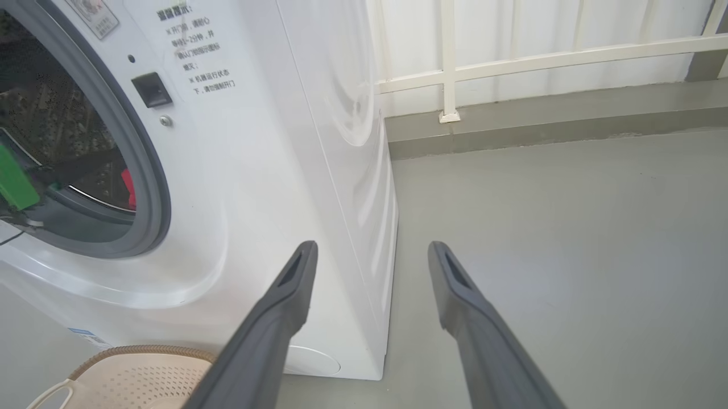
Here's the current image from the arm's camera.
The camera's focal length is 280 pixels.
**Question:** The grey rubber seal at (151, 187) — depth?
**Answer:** roughly 24.0 centimeters

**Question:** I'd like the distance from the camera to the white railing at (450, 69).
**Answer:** roughly 84.5 centimeters

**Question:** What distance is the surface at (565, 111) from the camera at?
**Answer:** roughly 85.9 centimeters

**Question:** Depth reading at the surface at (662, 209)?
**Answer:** roughly 56.5 centimeters

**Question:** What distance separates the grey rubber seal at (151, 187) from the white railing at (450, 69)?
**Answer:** roughly 85.4 centimeters

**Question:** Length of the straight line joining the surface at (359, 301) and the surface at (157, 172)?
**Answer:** roughly 22.9 centimeters

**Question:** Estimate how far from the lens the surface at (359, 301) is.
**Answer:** roughly 30.5 centimeters

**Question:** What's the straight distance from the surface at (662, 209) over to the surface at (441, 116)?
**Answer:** roughly 62.7 centimeters

